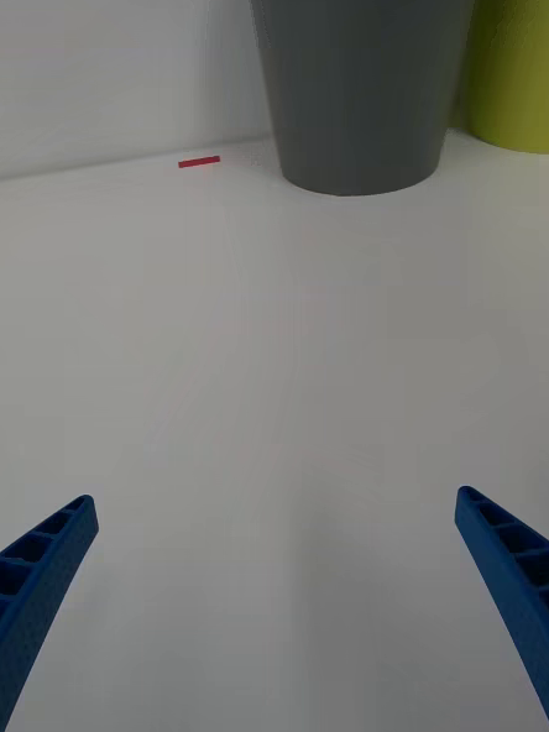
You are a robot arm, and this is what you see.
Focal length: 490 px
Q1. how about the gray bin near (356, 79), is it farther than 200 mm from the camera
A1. yes

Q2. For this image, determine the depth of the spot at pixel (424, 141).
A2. 413 mm

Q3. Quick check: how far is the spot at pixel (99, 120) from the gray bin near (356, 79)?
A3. 303 mm

